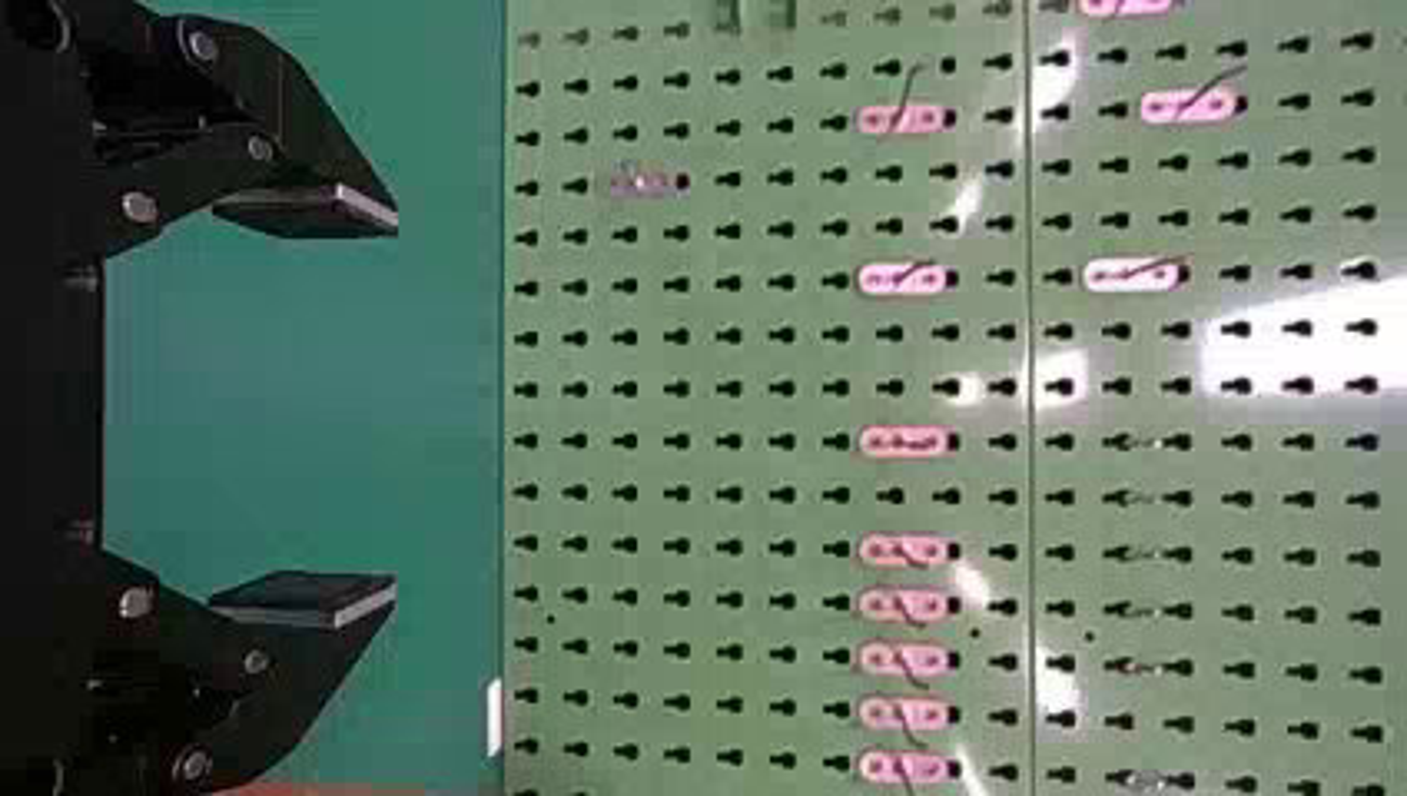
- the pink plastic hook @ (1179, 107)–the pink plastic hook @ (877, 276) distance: 29.2 centimetres
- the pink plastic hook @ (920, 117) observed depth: 63.3 centimetres
